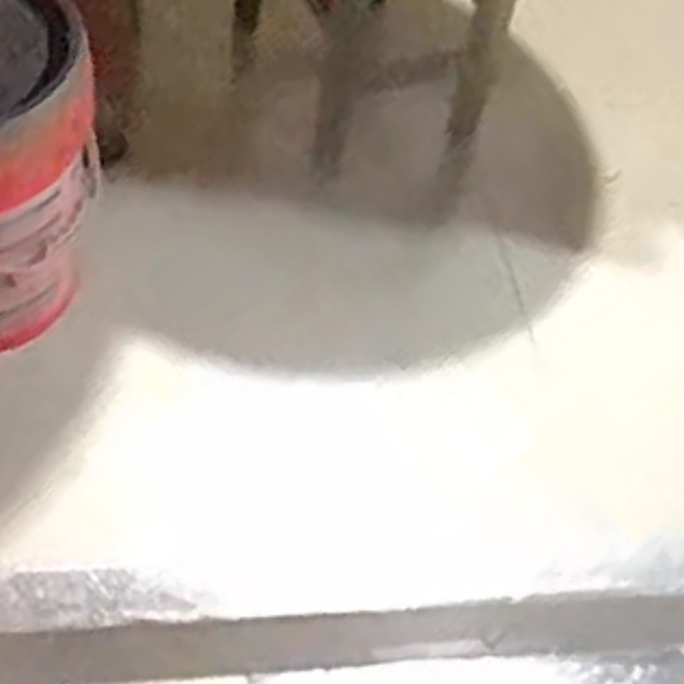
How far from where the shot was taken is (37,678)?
1.418 ft

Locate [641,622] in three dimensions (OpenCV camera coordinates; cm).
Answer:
(11.1, 10.4, 49.2)

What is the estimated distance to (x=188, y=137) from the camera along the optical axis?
2.188 meters

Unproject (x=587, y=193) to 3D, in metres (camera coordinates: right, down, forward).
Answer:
(0.337, -0.209, 1.735)

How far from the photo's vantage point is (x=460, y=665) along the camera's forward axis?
46.6 cm

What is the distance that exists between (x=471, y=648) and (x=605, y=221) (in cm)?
131.2

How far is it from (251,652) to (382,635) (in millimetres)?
49

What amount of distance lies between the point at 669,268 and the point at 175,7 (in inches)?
39.09

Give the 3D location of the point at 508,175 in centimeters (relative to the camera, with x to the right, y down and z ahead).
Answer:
(23.9, -24.4, 180.5)

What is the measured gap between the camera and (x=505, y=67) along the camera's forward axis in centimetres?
179.9

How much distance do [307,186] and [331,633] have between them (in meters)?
1.338

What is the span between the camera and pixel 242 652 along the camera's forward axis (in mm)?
453

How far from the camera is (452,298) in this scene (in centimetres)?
162.5

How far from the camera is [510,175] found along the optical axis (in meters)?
1.799

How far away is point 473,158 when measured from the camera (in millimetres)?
1846

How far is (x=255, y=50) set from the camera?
177.6 centimetres

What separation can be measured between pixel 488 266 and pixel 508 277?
29 mm
